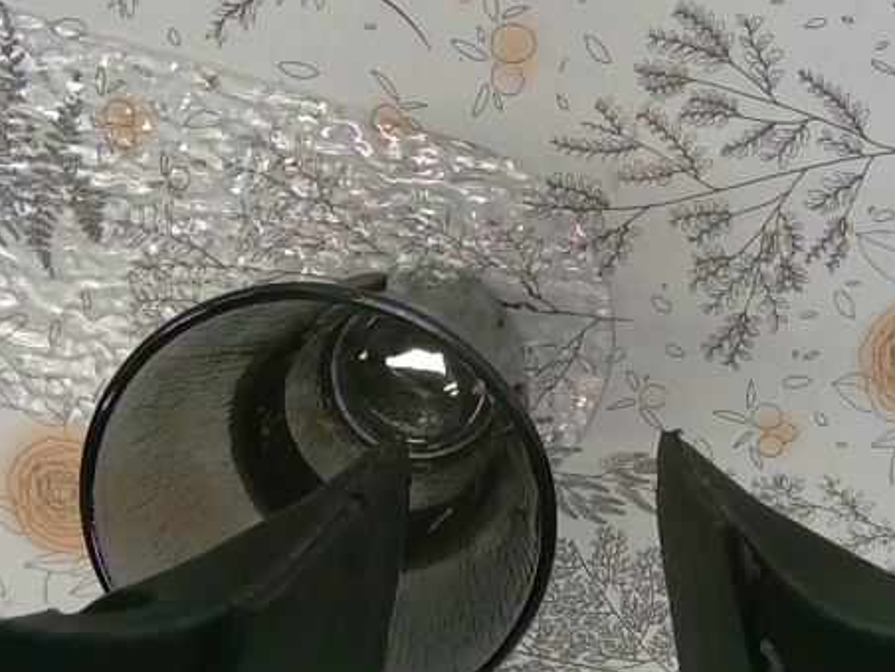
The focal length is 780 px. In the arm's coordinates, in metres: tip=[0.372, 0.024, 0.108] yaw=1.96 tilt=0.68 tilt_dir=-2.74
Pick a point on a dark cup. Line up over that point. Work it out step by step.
Dark cup: pixel (258, 391)
Where the gripper would land: (532, 455)
Offset right in the image ~ -0.063 m
Offset up in the image ~ 0.005 m
Image right, in the arm's axes = (cos(yaw), sin(yaw)) = (cos(1.96), sin(1.96)) = (-0.379, 0.925)
Image up, in the arm's axes = (-sin(yaw), cos(yaw)) = (-0.925, -0.379)
Move = offset right * image right + offset up * image up = -0.063 * (-0.379, 0.925) + 0.005 * (-0.925, -0.379) = (0.019, -0.060) m
New position = tip + move = (0.372, 0.024) + (0.019, -0.060) = (0.391, -0.036) m
Distance to move = sqrt(0.019**2 + (-0.060)**2) = 0.063 m
Lined up before the move (within 0.02 m)? 0.063 >= 0.02, so no
